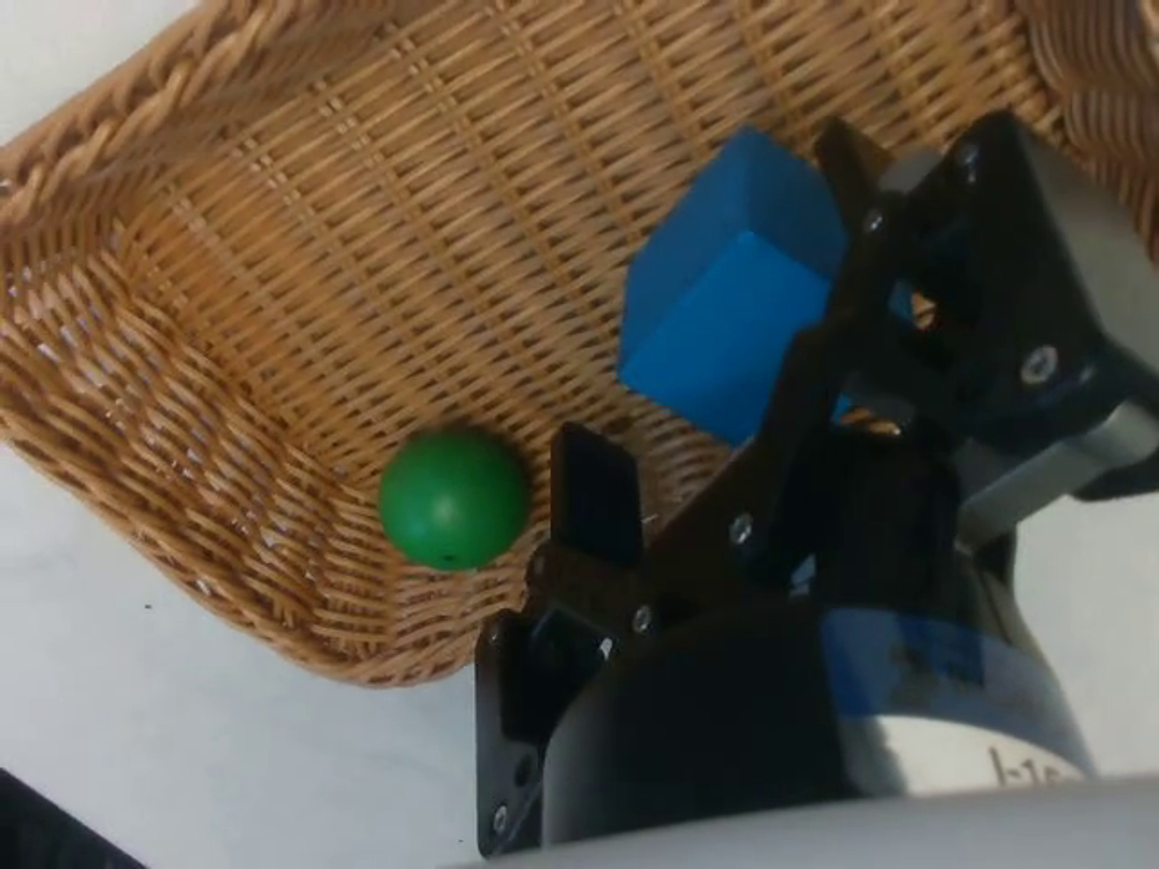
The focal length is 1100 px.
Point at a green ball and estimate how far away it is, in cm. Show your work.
Location: (453, 498)
Edge pixels: (379, 496), (531, 496)
Apparent span = 531 - 379 = 152 px
Physical span ~ 4.5 cm
Depth = focal length * physical span / apparent span = 1100 * 4.5 / 152 = 32.6 cm
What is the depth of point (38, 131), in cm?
23.8
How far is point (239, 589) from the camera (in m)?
0.336
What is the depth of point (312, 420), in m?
0.347
